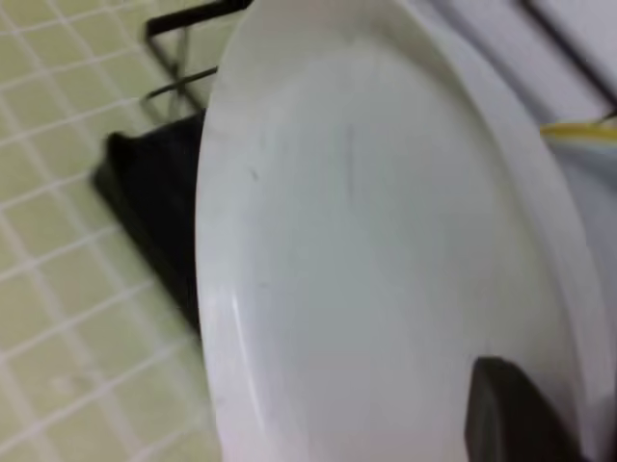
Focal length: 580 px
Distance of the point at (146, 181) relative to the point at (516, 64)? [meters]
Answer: approx 0.326 m
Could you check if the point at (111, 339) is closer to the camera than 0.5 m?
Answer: Yes.
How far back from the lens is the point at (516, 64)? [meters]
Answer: I'd estimate 0.505 m.
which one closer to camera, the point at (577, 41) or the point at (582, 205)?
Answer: Pretty sure it's the point at (582, 205).
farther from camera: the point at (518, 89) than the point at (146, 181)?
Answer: Yes.
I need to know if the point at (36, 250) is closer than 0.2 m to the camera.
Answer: No.
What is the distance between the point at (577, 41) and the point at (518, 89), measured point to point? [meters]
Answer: Close to 0.066 m.
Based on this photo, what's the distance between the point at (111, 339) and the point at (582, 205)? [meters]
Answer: Approximately 0.296 m.
